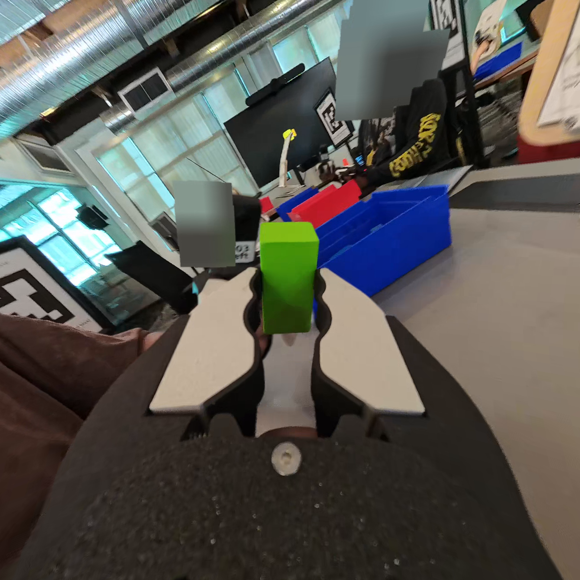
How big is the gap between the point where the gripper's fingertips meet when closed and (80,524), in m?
0.119

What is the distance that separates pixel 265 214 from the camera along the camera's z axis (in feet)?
6.543

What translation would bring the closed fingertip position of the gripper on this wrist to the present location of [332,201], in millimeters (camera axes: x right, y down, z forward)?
(181, -362, 884)

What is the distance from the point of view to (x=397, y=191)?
0.486 m

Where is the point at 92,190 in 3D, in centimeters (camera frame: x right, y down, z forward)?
(-338.8, -170.3, 417.6)

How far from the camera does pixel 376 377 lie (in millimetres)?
70

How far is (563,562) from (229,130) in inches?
164.99

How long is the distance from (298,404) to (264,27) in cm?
517.9

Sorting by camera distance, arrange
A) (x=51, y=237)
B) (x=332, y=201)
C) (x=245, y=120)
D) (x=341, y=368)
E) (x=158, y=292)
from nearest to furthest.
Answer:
(x=341, y=368) < (x=332, y=201) < (x=158, y=292) < (x=245, y=120) < (x=51, y=237)

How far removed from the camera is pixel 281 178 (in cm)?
229.2

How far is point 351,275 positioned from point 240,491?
1.192 feet

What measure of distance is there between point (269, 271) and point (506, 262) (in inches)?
14.44

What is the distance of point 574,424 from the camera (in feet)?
0.570

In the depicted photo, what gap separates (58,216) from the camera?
4306mm

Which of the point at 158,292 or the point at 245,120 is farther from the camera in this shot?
the point at 245,120

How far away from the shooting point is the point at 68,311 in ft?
2.044

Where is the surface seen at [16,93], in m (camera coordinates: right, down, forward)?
(-2.636, -1.891, 2.345)

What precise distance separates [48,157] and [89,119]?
855 millimetres

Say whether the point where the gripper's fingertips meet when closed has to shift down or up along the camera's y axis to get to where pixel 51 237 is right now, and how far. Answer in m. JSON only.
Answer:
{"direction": "up", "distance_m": 0.934}

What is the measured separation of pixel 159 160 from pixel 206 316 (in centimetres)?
558.8

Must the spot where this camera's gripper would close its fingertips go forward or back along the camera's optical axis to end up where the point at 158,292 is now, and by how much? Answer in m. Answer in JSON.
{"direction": "forward", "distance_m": 1.052}

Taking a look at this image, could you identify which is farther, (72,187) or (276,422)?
(72,187)

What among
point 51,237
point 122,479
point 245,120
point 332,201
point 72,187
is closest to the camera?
point 122,479

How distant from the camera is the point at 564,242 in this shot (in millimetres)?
307

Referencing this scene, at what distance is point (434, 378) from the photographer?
0.070 meters

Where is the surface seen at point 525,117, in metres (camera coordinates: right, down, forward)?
(0.302, -0.221, 0.313)

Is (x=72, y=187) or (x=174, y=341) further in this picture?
(x=72, y=187)
